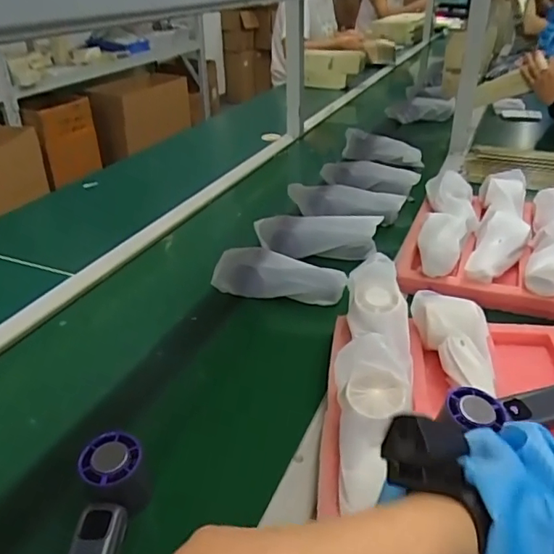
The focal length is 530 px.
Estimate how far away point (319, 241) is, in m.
0.819
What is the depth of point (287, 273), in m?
0.725
